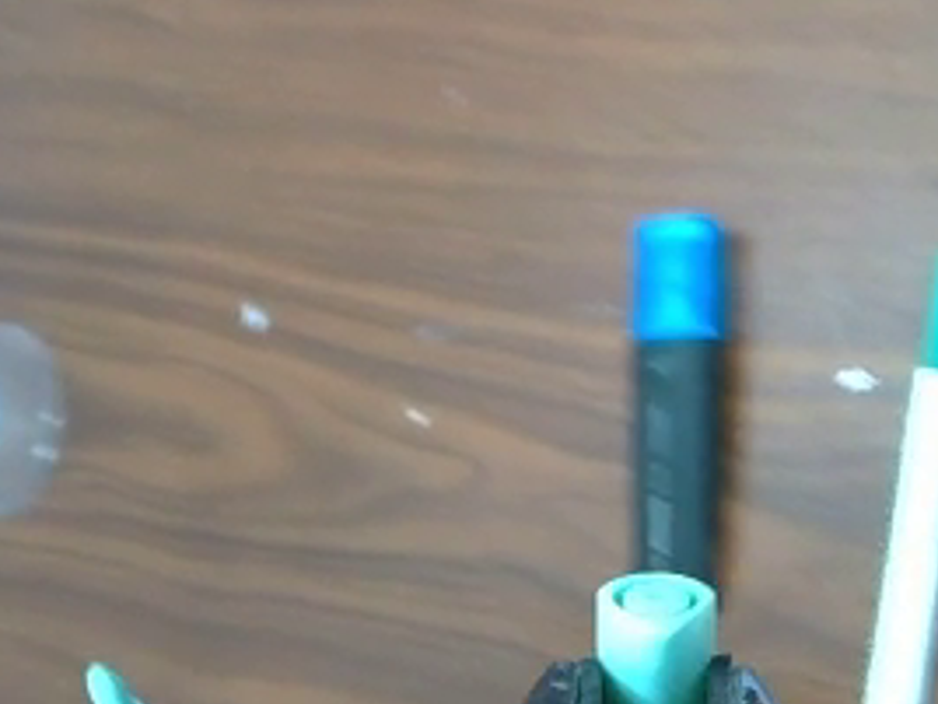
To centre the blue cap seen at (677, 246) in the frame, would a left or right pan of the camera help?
right
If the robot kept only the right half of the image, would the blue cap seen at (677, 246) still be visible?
yes
